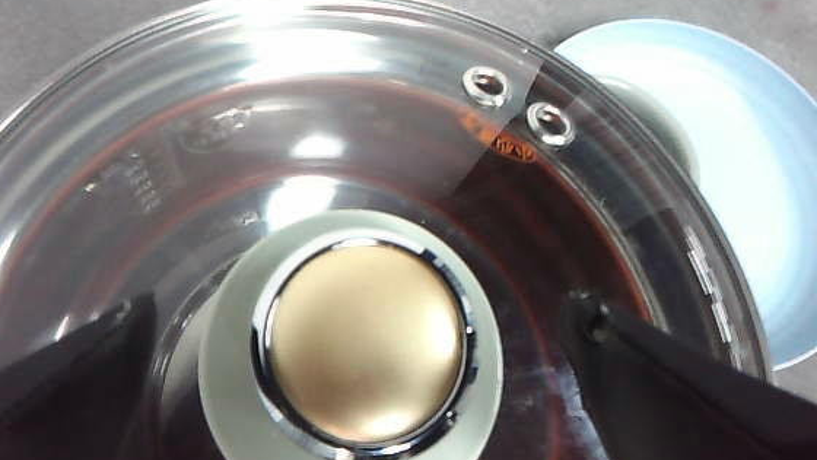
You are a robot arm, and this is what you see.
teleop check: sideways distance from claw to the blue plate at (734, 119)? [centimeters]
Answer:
Approximately 21.8 centimeters right.
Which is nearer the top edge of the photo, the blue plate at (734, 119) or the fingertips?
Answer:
The blue plate at (734, 119) is nearer the top of the photo than the fingertips.
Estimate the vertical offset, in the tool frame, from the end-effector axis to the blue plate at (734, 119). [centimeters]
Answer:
The gripper should go 3.3 centimeters down.
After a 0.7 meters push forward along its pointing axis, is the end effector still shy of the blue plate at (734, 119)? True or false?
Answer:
false
